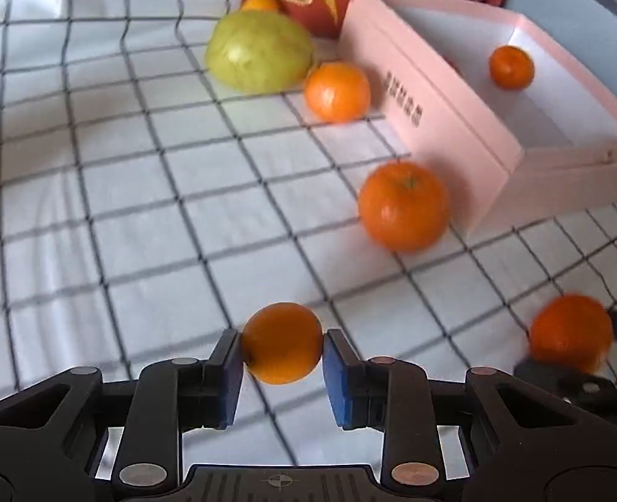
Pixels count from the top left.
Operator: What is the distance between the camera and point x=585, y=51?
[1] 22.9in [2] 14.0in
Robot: 2
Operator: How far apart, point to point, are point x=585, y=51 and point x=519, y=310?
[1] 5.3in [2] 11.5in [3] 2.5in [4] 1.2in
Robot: 2
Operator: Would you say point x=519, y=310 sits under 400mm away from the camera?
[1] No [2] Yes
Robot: 2
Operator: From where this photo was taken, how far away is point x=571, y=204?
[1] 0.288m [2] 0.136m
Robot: 1
